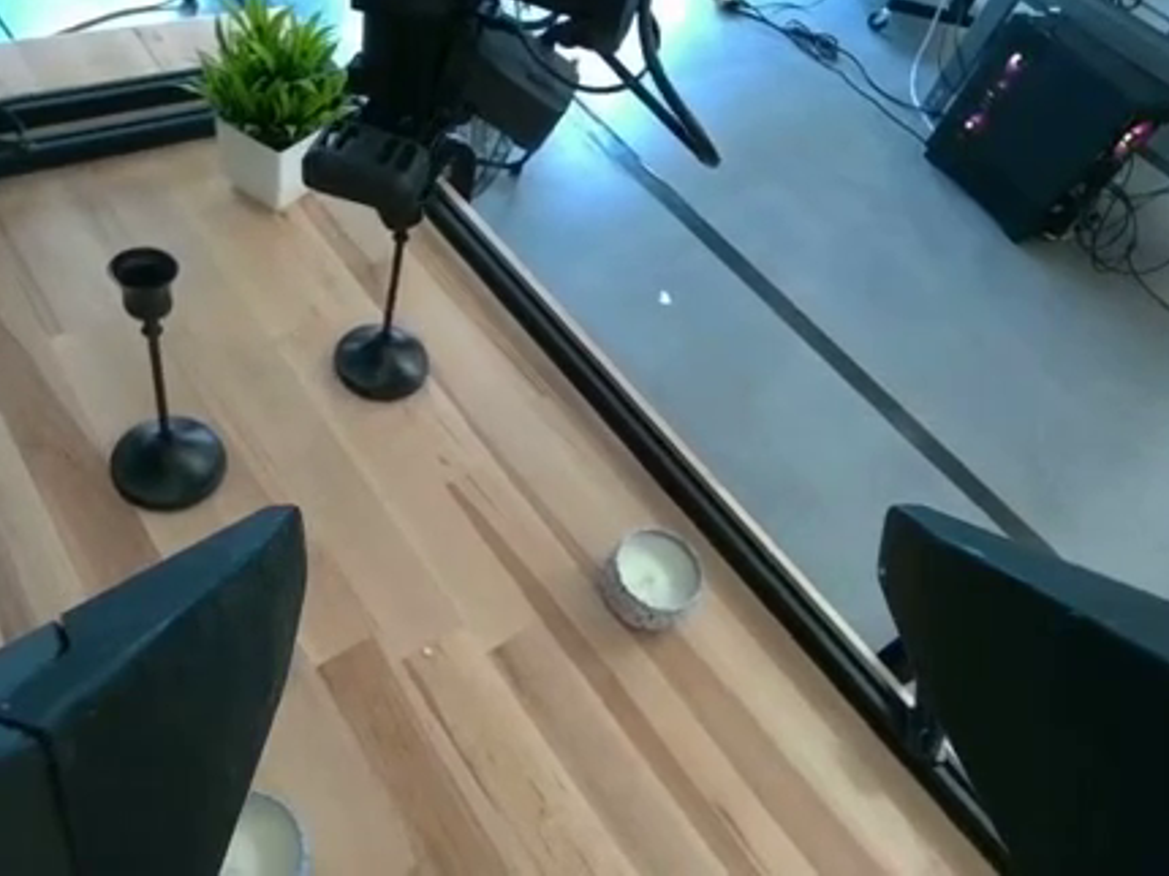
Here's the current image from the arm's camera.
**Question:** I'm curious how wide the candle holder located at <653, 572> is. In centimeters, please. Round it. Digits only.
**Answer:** 7

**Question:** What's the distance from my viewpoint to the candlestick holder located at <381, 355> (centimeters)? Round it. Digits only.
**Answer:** 64

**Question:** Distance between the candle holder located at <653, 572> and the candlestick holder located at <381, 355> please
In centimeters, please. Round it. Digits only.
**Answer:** 25

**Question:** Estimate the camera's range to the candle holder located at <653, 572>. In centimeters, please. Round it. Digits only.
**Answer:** 57

